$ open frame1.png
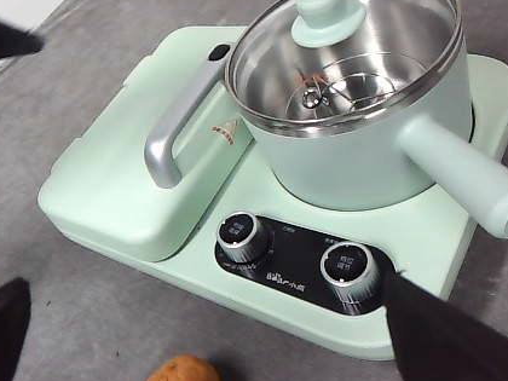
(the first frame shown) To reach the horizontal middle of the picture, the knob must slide left.
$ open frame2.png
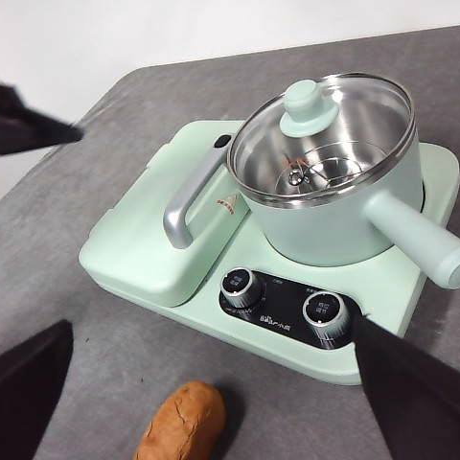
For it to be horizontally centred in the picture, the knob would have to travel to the left.
